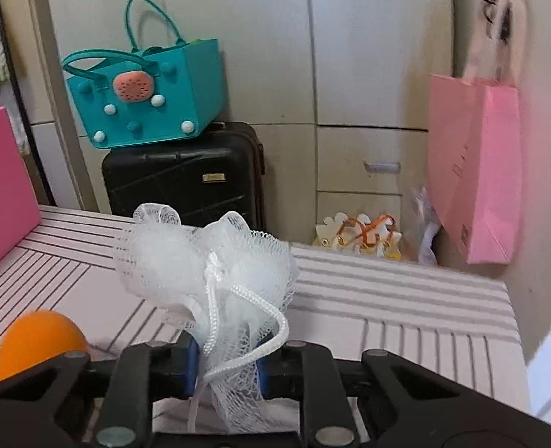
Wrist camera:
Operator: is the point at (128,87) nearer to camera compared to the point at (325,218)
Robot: Yes.
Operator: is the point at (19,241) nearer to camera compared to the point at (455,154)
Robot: Yes.
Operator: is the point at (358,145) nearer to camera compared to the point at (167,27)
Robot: No.
